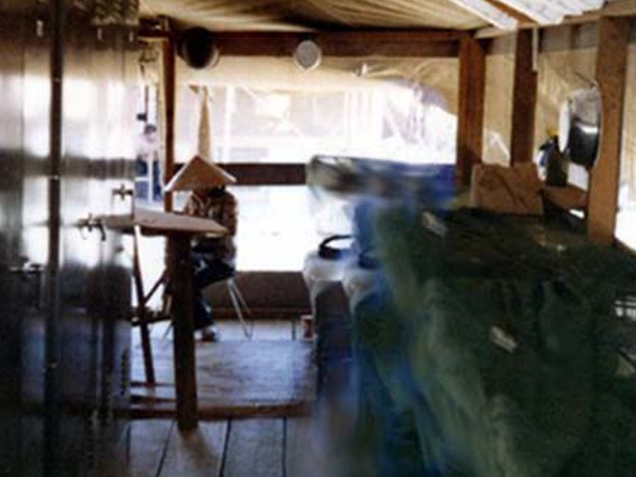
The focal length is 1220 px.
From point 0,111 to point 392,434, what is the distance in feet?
7.07

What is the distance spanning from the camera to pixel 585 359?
113 inches

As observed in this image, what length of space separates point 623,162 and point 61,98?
75.6 inches

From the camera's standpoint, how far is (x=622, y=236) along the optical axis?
450 cm

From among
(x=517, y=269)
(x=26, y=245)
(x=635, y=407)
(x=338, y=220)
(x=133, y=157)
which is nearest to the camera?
(x=635, y=407)

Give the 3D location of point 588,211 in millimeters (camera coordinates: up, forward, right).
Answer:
(93, 4239, 931)

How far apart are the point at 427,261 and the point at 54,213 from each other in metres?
1.21

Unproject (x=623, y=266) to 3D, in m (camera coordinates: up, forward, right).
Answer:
(-0.09, 3.77, 0.93)

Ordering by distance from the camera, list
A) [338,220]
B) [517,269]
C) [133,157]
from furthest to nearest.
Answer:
[338,220] > [133,157] > [517,269]

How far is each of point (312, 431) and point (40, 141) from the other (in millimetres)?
2856

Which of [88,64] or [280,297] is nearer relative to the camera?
[88,64]

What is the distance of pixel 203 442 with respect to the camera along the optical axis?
544 cm

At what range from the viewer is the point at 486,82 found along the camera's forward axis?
24.6 feet

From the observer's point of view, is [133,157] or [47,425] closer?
[47,425]

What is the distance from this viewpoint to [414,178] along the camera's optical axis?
22.2ft

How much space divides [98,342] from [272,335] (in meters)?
3.87

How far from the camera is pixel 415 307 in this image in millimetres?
3827

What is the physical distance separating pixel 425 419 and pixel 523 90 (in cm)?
269

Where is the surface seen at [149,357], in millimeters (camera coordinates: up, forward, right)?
(-610, 6277, -868)

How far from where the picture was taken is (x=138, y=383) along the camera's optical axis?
20.7ft

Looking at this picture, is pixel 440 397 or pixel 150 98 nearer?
pixel 440 397

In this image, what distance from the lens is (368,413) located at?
16.3ft

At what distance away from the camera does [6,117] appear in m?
2.81
